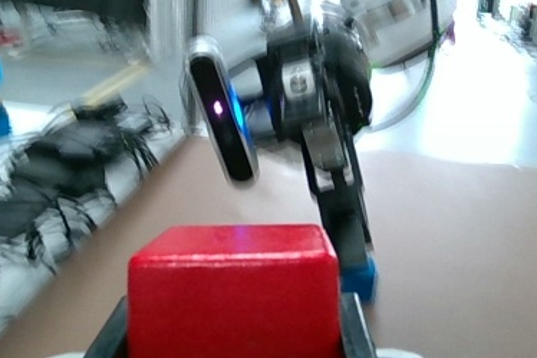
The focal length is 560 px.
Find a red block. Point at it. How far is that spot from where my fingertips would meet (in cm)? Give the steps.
Where the fingertips would meet: pixel (241, 323), depth ≈ 16.4 cm
Red block: pixel (234, 337), depth ≈ 13.0 cm
Forward = object depth − fingertip depth = 13.0 − 16.4 = -3.4 cm
Right of the fingertips ≈ 0.1 cm
Down from the fingertips ≈ -1.0 cm
Total distance = √(forward² + right² + down²) = √((-3.4)² + 0.1² + (-1.0)²) = 3.5 cm
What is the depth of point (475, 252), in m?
0.983
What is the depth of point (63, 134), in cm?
119.5
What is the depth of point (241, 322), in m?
0.130
